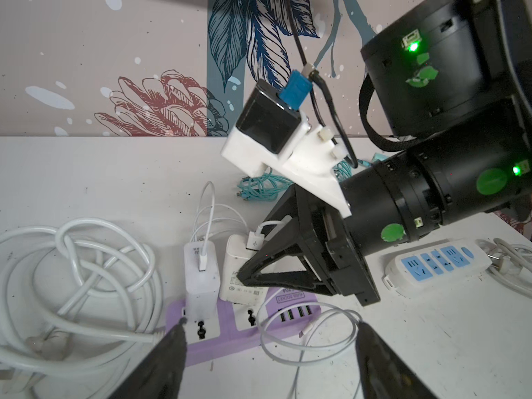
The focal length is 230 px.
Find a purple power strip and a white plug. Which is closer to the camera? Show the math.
Purple power strip: pixel (234, 341), depth: about 21.9 cm
White plug: pixel (203, 281), depth: about 19.8 cm
Depths: 19.8 < 21.9
Answer: white plug
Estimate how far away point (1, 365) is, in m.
0.189
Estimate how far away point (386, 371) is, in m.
0.071
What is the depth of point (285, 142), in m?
0.138
